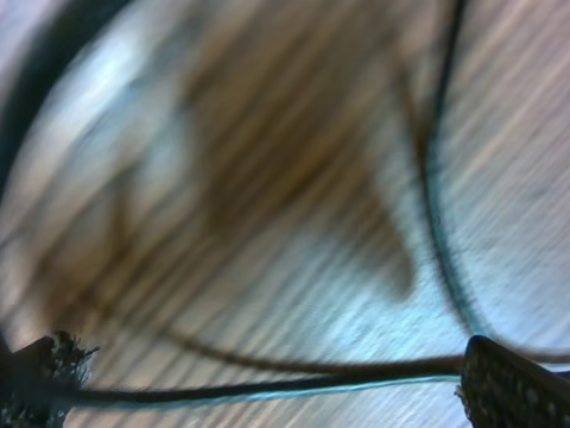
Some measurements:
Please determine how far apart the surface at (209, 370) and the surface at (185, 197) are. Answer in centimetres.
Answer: 5.6 centimetres
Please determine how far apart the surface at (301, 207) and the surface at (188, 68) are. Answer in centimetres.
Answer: 4.3 centimetres
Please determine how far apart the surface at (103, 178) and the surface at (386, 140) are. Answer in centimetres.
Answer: 7.0 centimetres
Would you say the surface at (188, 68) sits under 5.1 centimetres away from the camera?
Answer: No
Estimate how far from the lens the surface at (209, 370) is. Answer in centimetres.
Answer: 11.7 centimetres
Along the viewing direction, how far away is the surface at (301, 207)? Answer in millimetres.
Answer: 101 millimetres
